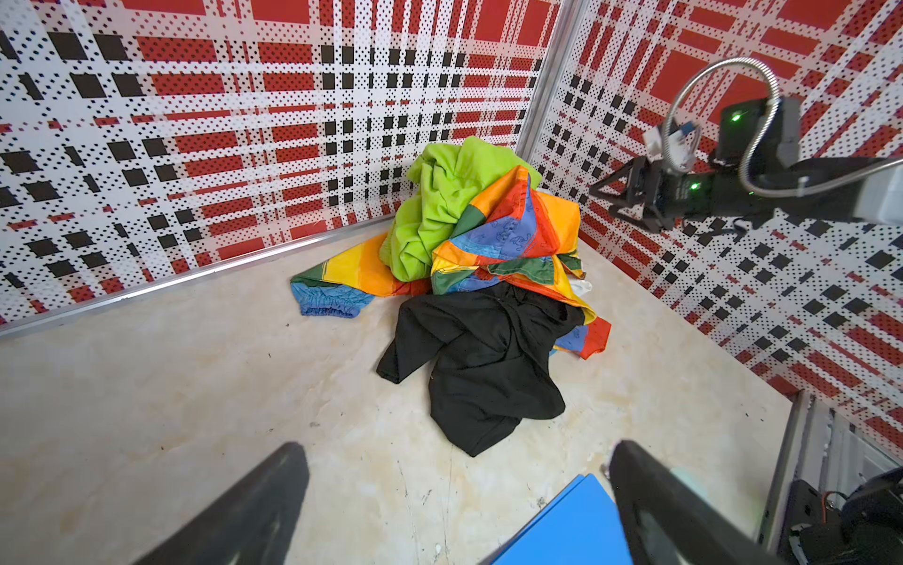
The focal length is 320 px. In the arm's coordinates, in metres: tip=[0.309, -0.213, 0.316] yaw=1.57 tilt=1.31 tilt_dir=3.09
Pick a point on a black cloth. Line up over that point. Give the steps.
Black cloth: at (490, 330)
Where the gripper would land: below the picture
Gap right in the picture ≈ 0.092 m
Gap up in the picture ≈ 0.237 m
Picture right, in the arm's axes = (cos(yaw), sin(yaw)) = (cos(1.57), sin(1.57)) = (0.001, 1.000)
Picture up, in the arm's axes = (-sin(yaw), cos(yaw)) = (-1.000, 0.001)
Move = gap right * picture right + gap up * picture up = 0.092 * (0.001, 1.000) + 0.237 * (-1.000, 0.001) = (-0.237, 0.092) m
Target = tip + move = (0.309, -0.213) + (-0.237, 0.092) = (0.072, -0.121) m
Distance to move = sqrt((-0.237)^2 + 0.092^2) = 0.254 m
Lined up to begin with (within 0.02 m)? 0.254 >= 0.02, so no
